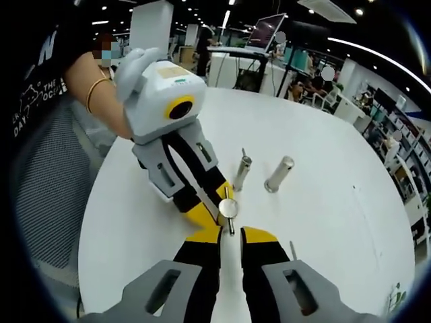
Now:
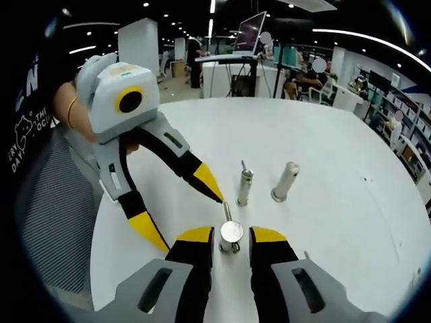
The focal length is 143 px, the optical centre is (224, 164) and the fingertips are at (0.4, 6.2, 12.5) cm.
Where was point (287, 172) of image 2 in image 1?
[283, 165]
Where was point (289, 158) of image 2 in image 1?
[286, 153]
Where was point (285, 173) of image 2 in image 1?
[280, 166]
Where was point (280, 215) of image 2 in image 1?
[270, 205]
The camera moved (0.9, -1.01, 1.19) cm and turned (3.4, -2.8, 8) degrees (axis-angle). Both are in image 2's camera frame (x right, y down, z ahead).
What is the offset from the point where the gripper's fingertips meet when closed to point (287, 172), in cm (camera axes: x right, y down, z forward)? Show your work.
Same point in image 1: (283, 165)
Lens distortion: small
With the camera's turn undone = (283, 165) rotated by (-3.4, 2.8, -8) degrees = (292, 165)
Parallax in y = 165 - 172 = -7 px, too small to triangulate
Depth ≈ 16.6 cm
Right of the camera ≈ 8.0 cm
Down from the camera ≈ 1.1 cm
From the fingertips = (right, down, depth) - fingertips = (8.0, 1.1, 16.6) - (0.4, 6.2, 12.5) = (7.6, -5.1, 4.1) cm
Is that point where the fingertips would close? no
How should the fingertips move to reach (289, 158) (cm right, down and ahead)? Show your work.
Same point in image 1: (286, 153)
Lens distortion: small
With the camera's turn undone = (286, 153) rotated by (-3.4, 2.8, -8) degrees = (293, 152)
Parallax in y = 152 - 158 = -6 px, too small to triangulate
Depth ≈ 26.9 cm
Right of the camera ≈ 13.4 cm
Down from the camera ≈ -1.1 cm
From the fingertips = (right, down, depth) - fingertips = (13.4, -1.1, 26.9) - (0.4, 6.2, 12.5) = (13.0, -7.3, 14.4) cm
Is that point where the fingertips would close? no
